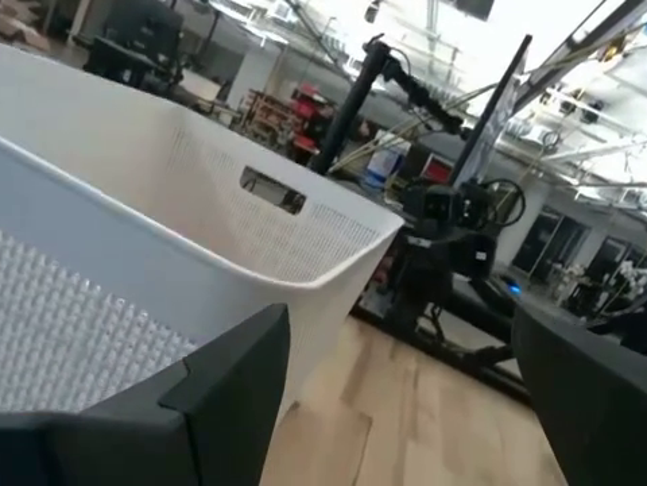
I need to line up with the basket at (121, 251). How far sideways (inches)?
left 3.3 inches
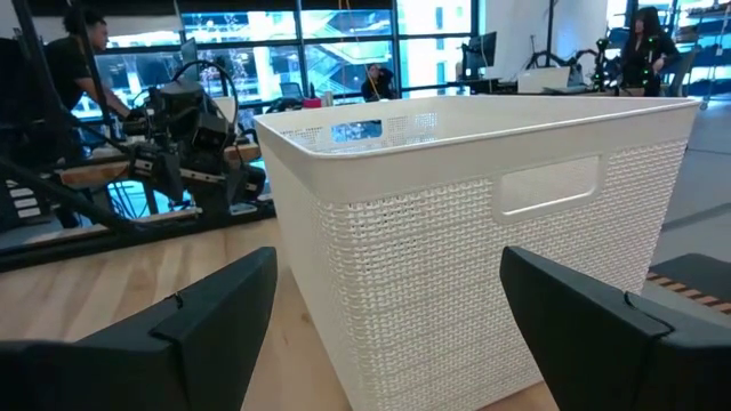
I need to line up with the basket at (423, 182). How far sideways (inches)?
right 0.8 inches
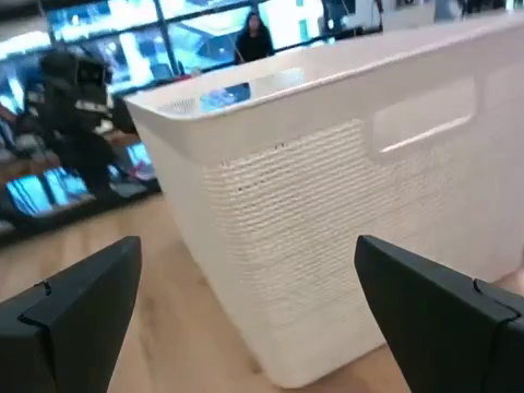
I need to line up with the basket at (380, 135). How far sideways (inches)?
right 3.2 inches
